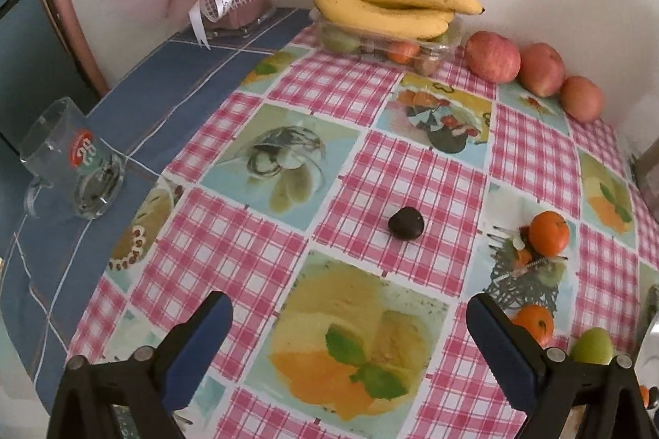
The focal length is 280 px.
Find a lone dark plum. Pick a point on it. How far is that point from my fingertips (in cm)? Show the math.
Where the fingertips would meet: pixel (346, 284), depth ≈ 13.1 cm
Lone dark plum: pixel (405, 222), depth ≈ 20.7 cm
Ahead = object depth − fingertip depth = 20.7 − 13.1 = 7.6 cm
Right of the fingertips ≈ 4.4 cm
Down from the fingertips ≈ -2.6 cm
Distance = √(ahead² + right² + down²) = √(7.6² + 4.4² + (-2.6)²) = 9.2 cm
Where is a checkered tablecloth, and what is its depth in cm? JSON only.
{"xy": [415, 172], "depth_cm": 24.8}
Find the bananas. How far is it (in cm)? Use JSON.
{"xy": [388, 6], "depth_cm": 29.5}
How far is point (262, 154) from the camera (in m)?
0.26
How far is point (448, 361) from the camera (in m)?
0.17
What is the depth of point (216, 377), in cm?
16.4
